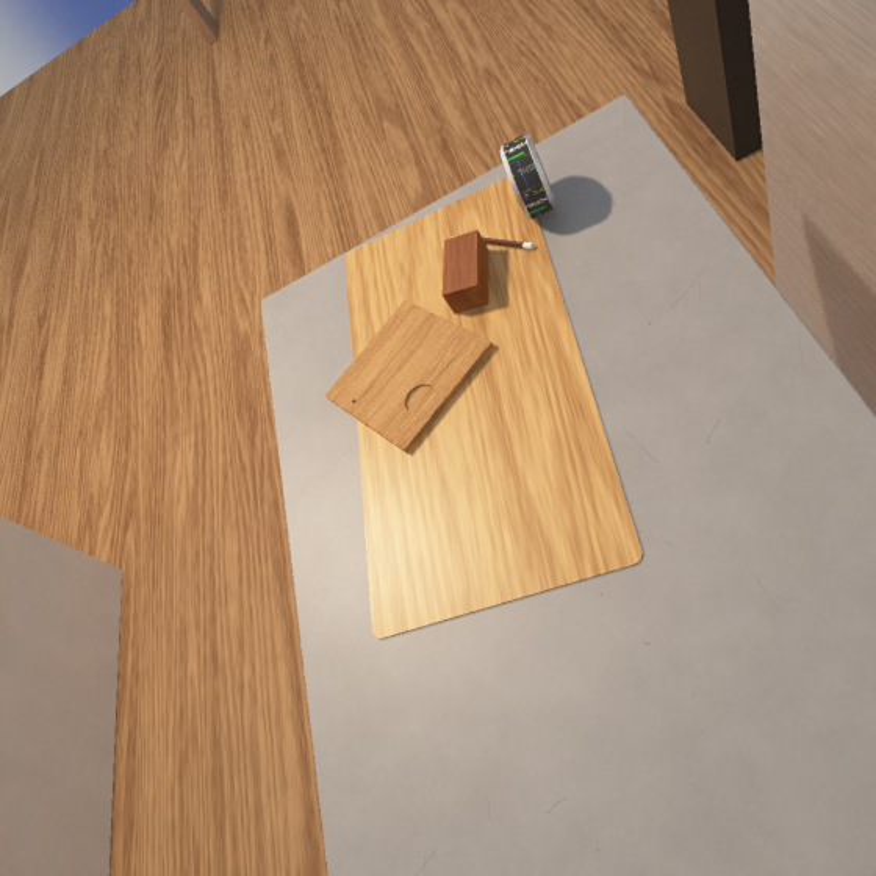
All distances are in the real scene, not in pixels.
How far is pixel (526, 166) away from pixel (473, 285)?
133 mm
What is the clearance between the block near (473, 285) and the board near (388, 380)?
13 mm
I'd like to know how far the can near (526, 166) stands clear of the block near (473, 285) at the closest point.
53 mm
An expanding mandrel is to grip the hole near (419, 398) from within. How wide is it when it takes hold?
35 mm
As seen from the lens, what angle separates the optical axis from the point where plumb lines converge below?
39 deg
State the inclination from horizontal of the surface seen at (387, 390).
0 deg
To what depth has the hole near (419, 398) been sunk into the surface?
3 mm
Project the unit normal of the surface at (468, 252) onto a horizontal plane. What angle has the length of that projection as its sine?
1 deg
